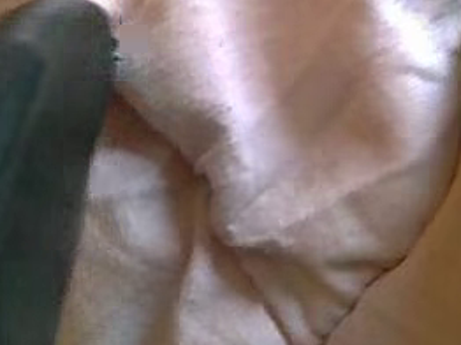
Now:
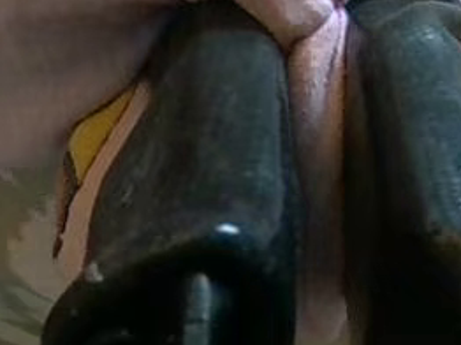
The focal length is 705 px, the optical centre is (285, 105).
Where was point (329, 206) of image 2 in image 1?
moved
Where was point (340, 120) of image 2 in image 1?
moved
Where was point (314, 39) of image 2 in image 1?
moved
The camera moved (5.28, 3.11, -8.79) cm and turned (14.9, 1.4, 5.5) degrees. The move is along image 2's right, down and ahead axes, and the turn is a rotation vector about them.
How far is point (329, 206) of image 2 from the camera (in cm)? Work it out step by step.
In image 1: it moved, so can't triangulate
Depth by eye ≈ 7.2 cm
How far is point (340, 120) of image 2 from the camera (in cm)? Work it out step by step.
In image 1: it moved, so can't triangulate
Depth by eye ≈ 7.1 cm
